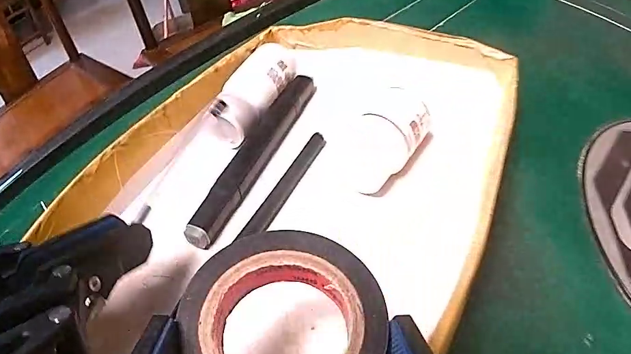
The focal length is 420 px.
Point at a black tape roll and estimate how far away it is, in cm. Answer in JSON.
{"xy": [270, 257], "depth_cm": 12.6}
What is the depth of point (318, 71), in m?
0.280
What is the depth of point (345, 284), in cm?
11.9
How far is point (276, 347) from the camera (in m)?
0.171
